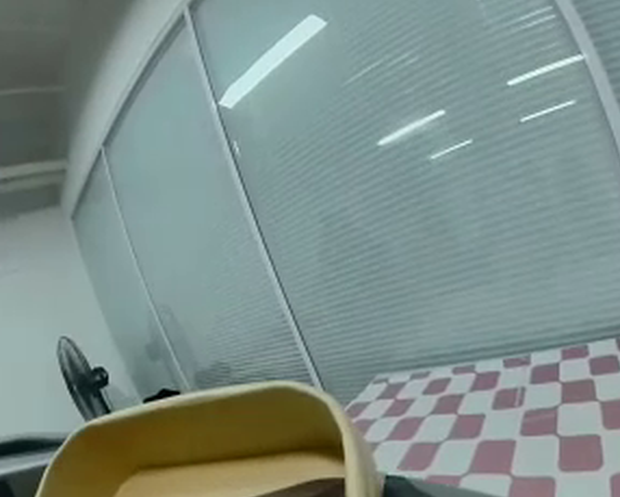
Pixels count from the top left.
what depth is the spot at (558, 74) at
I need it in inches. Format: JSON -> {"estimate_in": 22.6}
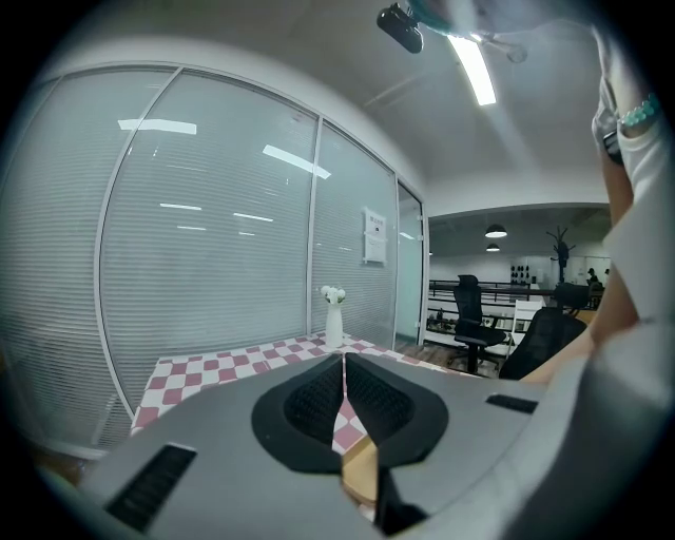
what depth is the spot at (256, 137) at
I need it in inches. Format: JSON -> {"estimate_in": 28.0}
